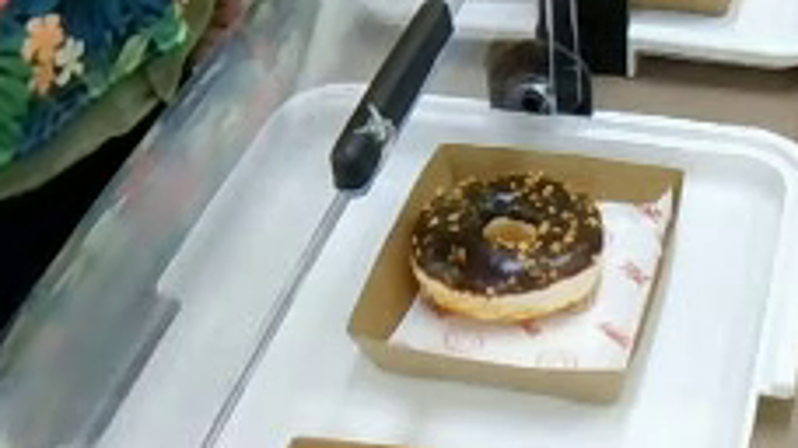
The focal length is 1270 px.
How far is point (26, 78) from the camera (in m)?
0.699
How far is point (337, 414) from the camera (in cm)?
56.2
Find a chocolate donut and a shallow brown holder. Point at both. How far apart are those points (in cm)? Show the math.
Chocolate donut: pixel (509, 246), depth ≈ 59.8 cm
Shallow brown holder: pixel (610, 180), depth ≈ 64.3 cm
Gap in the image plane ≈ 6.2 cm
Depth gap = 64.3 − 59.8 = 4.5 cm
Distance = √(gap in the image plane² + depth gap²) = √(6.2² + 4.5²) = 7.7 cm
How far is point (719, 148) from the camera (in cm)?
65.5
